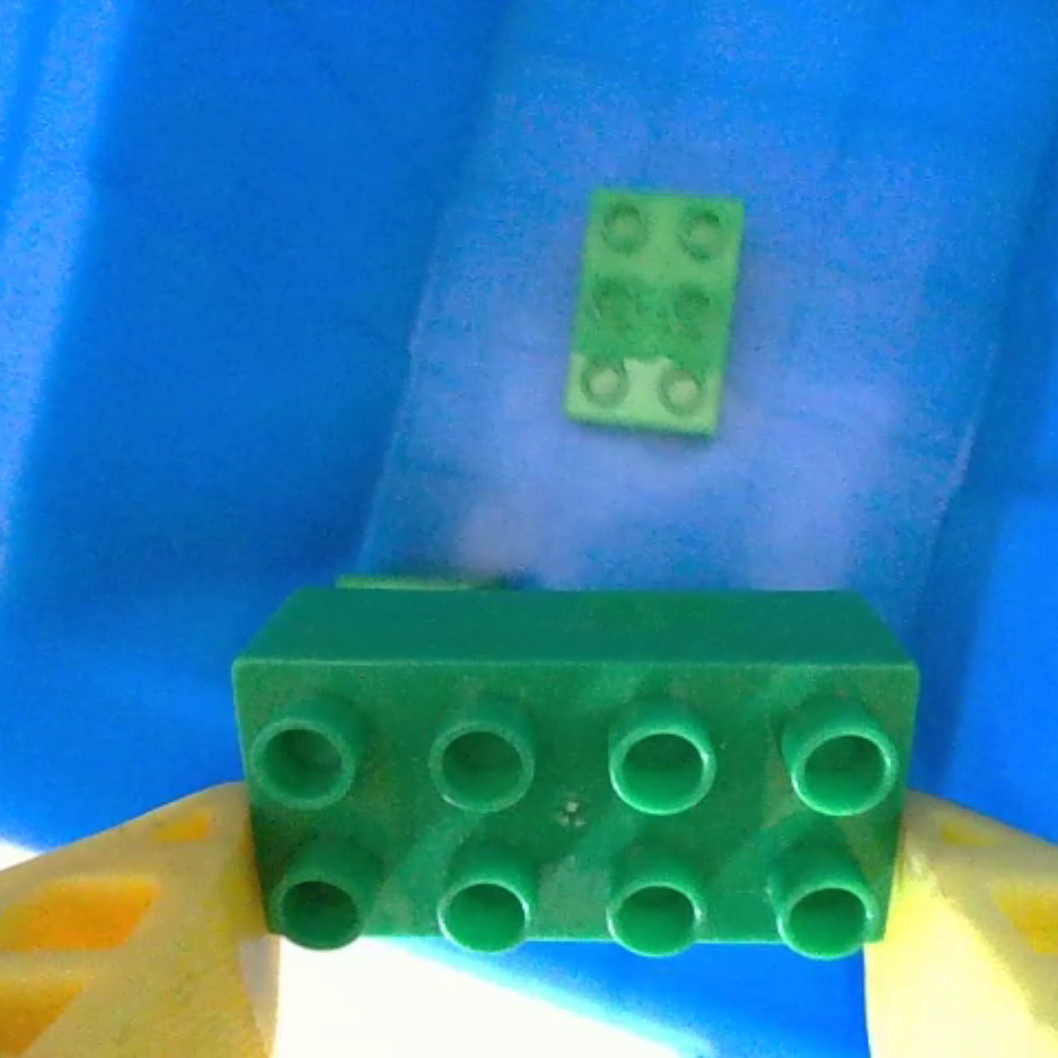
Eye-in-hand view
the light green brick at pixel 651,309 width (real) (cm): 3.4
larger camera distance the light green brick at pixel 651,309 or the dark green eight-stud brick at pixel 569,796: light green brick
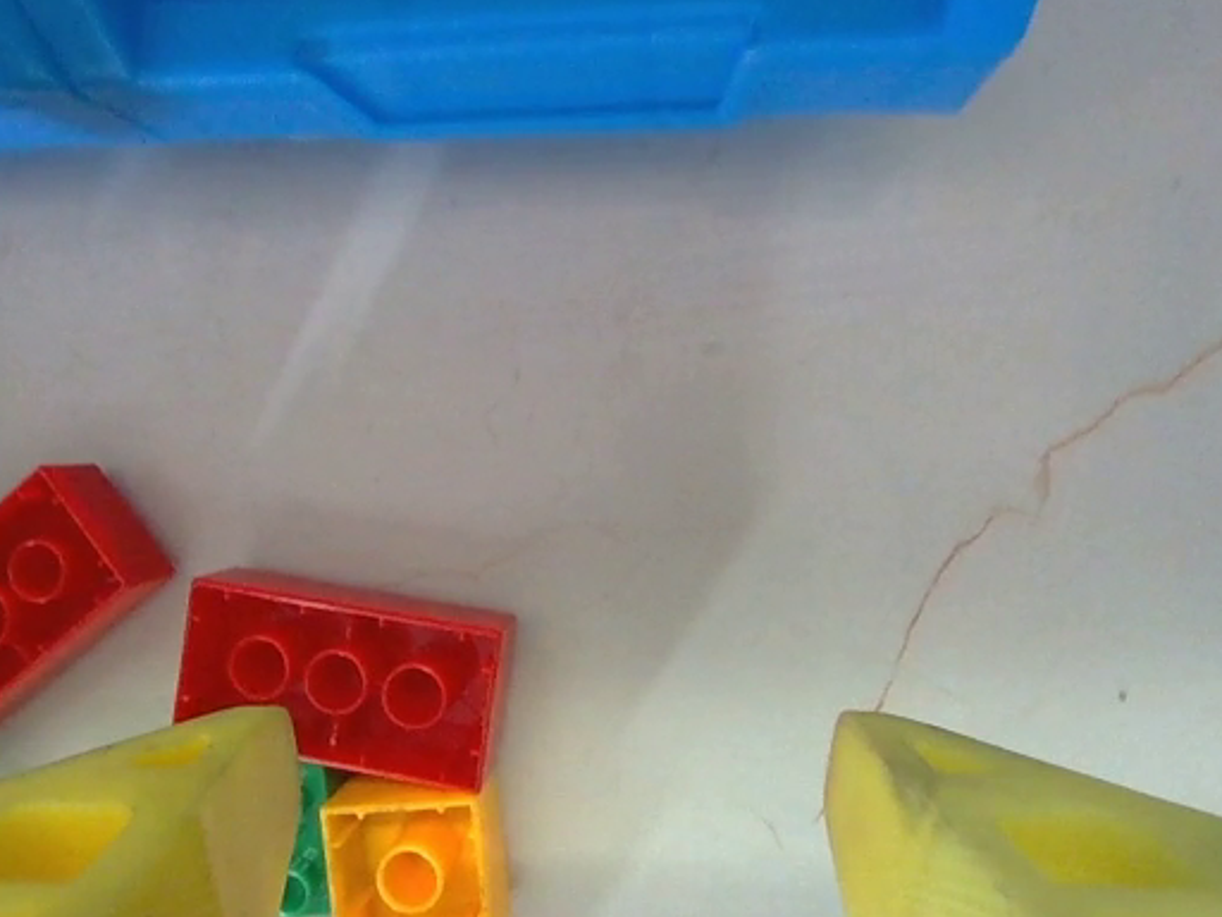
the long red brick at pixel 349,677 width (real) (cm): 3.4
